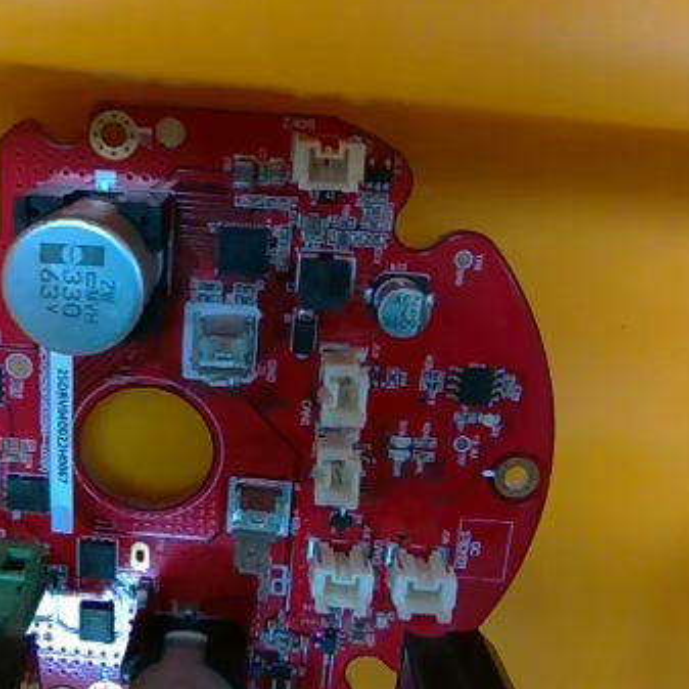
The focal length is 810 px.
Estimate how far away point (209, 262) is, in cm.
10.2
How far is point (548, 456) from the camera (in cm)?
10.8
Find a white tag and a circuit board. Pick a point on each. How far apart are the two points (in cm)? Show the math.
White tag: pixel (60, 369), depth ~ 10.6 cm
Circuit board: pixel (369, 436), depth ~ 10.6 cm
Gap across the image ~ 4.2 cm
Depth gap = 10.6 - 10.6 = 0.0 cm
Straight-line distance = sqrt(gap across the image**2 + depth gap**2) = sqrt(4.2**2 + 0.0**2) = 4.2 cm
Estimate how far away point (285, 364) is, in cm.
10.5
